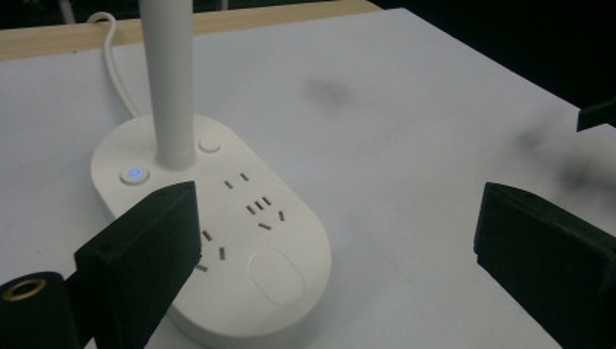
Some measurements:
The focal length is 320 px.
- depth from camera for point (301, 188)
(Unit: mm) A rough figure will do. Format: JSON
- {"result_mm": 261}
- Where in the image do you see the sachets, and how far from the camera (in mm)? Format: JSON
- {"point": null, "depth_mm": null}
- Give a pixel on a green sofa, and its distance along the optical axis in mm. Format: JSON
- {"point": null, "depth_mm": null}
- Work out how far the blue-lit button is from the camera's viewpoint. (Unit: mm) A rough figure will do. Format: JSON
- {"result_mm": 190}
